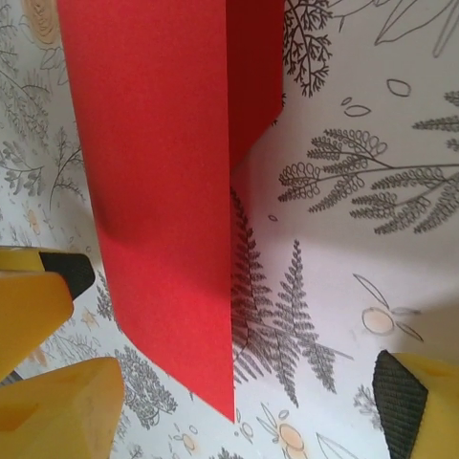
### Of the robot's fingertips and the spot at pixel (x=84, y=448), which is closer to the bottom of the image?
the spot at pixel (x=84, y=448)

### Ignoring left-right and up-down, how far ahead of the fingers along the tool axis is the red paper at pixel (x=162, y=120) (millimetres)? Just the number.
39

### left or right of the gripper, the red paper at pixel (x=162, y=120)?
left

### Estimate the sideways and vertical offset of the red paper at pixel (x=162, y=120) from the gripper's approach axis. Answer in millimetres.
left by 25 / up by 55

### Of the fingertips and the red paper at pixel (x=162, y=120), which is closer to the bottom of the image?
the fingertips

